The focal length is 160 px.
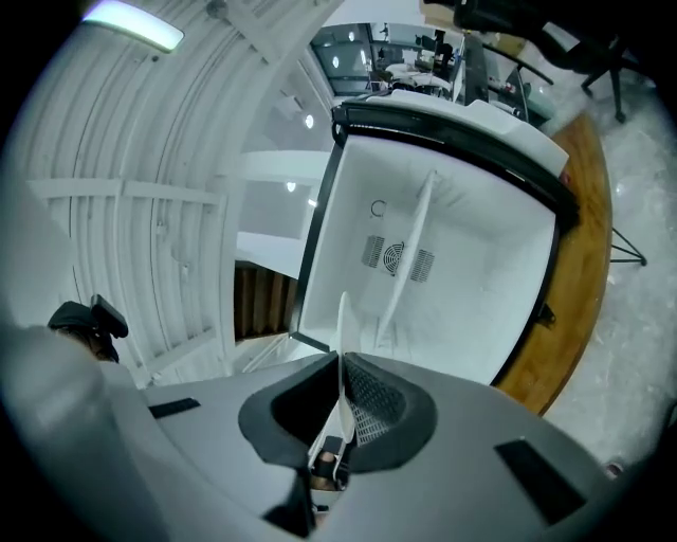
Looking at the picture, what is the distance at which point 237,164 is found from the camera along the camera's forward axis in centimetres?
148.1

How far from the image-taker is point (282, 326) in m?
3.231

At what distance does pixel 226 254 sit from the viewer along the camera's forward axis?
74.67 inches

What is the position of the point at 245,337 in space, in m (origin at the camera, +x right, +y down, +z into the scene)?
(-1.808, 1.167, 2.671)

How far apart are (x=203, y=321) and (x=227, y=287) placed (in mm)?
794

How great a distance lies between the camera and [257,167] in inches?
55.81

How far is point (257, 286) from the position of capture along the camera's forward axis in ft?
8.618

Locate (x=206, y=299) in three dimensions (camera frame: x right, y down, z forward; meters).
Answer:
(-2.020, 0.350, 1.979)

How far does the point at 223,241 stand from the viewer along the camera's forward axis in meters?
1.792

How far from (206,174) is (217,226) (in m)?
0.727

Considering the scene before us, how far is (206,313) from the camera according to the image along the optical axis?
6.734ft

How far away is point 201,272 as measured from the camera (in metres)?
1.879

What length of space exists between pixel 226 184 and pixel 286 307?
2.382 metres

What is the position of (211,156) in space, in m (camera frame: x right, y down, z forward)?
(-1.673, -1.540, 1.424)

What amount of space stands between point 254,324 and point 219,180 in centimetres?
249.8

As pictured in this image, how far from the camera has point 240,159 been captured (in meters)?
1.461

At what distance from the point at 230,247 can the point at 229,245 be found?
3.3 cm
